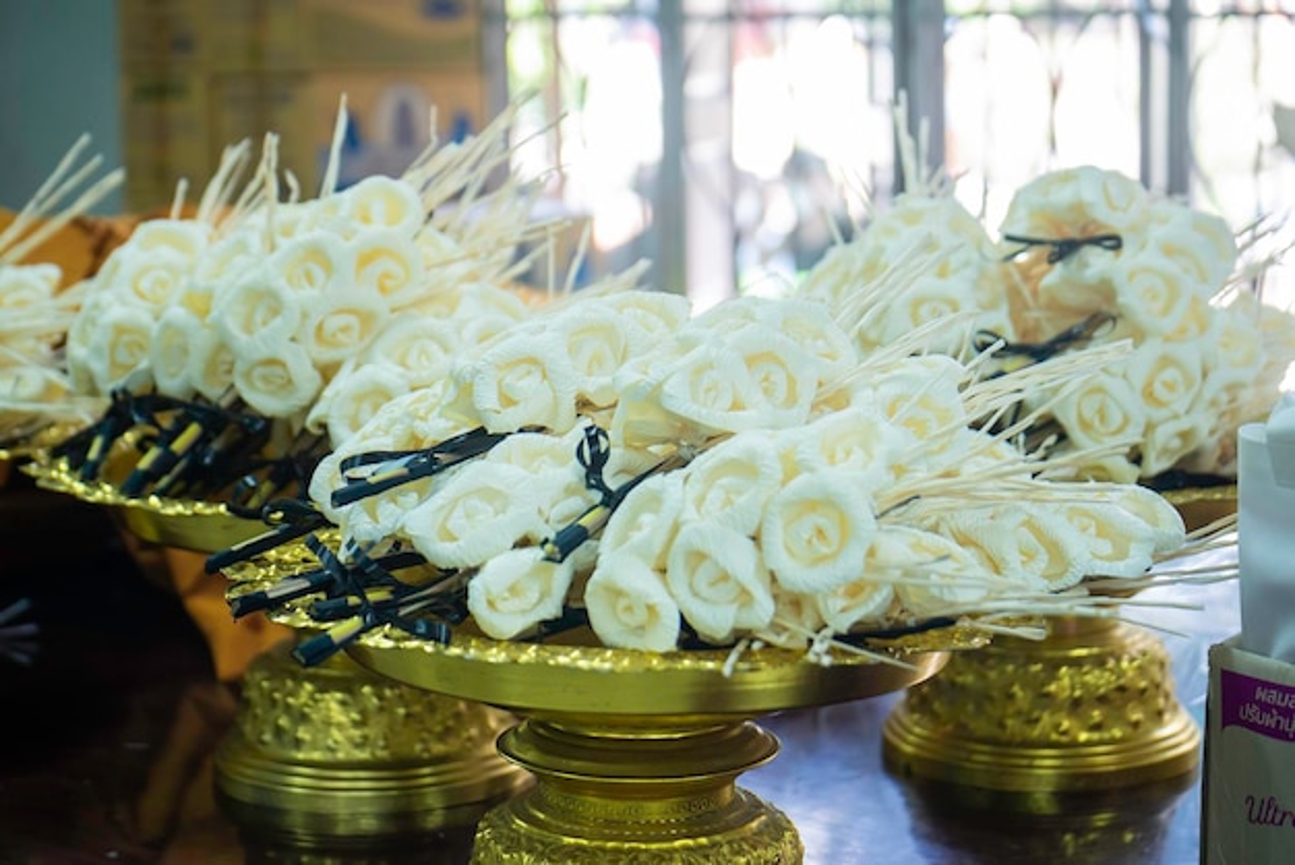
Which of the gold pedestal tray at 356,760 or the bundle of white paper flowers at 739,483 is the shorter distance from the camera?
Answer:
bundle of white paper flowers
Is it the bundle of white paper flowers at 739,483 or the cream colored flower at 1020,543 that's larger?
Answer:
bundle of white paper flowers
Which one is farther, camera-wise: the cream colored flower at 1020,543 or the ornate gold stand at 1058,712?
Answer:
ornate gold stand
